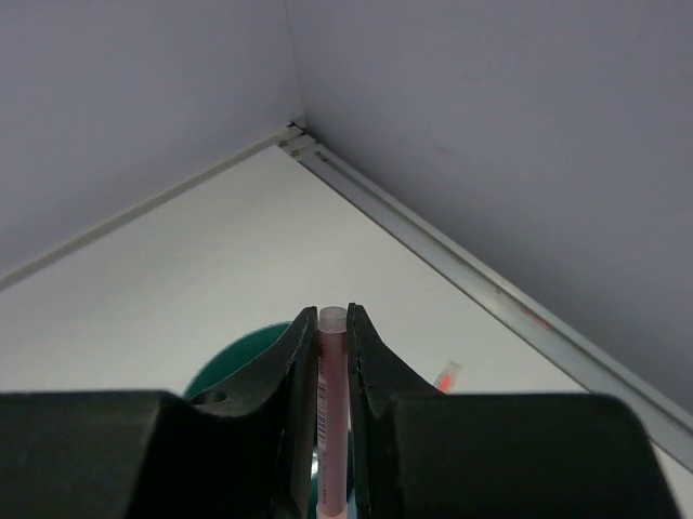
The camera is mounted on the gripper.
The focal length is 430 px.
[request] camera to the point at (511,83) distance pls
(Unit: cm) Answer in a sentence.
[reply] The camera sees the point at (511,83) at a depth of 31.8 centimetres.
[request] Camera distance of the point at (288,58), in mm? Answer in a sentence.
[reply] The range from the camera to the point at (288,58) is 541 millimetres.
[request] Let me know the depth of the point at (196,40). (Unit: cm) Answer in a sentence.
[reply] Along the camera's viewing axis, the point at (196,40) is 45.6 centimetres out.
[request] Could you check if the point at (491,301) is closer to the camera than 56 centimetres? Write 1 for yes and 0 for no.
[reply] 1
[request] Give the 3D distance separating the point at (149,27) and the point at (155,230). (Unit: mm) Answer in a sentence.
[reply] The direct distance between the point at (149,27) and the point at (155,230) works out to 207 millimetres.
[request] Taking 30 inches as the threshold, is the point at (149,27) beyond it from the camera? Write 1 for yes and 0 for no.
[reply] 0
